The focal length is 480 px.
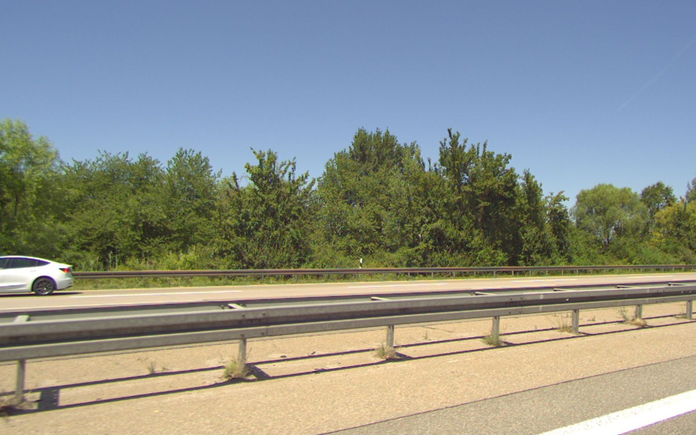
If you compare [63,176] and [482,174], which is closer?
[63,176]

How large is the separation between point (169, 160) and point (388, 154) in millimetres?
27997

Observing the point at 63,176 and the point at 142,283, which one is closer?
the point at 142,283

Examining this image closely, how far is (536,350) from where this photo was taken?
655 centimetres

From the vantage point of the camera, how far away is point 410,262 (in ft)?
113

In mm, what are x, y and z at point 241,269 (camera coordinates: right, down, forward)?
(-5558, 2587, 24920)

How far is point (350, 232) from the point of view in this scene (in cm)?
5666

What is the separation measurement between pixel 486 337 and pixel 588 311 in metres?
4.81

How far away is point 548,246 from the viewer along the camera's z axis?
4281 cm

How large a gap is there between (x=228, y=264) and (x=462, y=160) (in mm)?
19282

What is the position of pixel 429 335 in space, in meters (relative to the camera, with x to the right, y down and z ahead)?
(1.29, 1.79, 7.48)

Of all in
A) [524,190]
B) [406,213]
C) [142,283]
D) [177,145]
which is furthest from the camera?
[177,145]

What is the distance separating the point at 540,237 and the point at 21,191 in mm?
37424

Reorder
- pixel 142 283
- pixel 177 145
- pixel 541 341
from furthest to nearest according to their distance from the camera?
pixel 177 145 > pixel 142 283 > pixel 541 341

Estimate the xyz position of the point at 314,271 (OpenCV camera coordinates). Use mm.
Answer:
(-2189, 3396, 31107)

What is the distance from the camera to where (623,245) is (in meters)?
51.1

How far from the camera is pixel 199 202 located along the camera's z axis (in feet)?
177

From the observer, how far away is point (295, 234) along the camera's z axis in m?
30.3

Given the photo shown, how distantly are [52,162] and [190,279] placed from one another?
33.6ft

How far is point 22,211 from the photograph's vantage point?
2440 cm

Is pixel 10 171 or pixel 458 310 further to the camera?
pixel 10 171

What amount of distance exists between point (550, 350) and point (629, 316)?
372 centimetres

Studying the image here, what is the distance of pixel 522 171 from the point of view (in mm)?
44175
